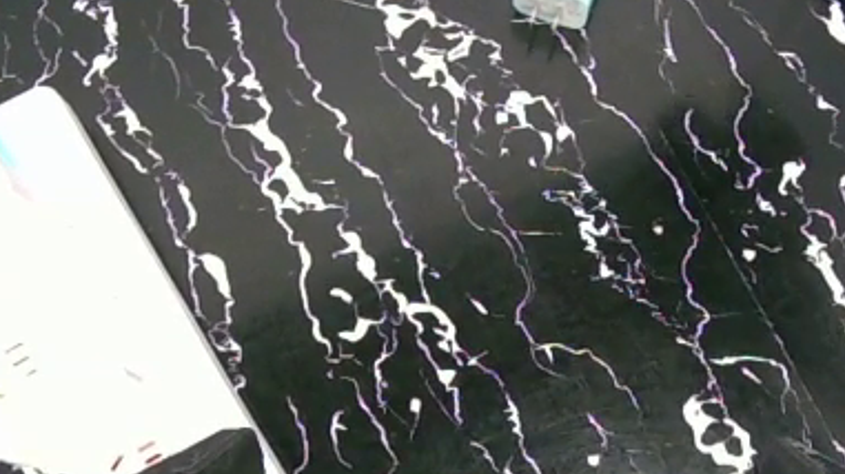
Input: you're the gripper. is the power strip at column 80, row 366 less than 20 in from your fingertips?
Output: yes
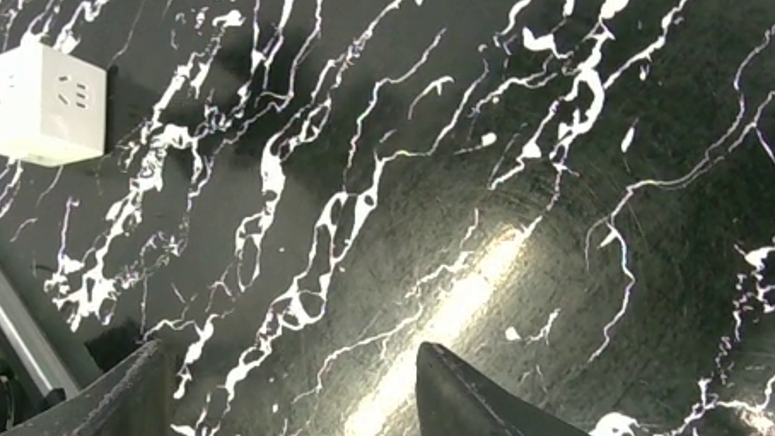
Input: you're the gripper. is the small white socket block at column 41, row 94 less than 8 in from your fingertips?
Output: no
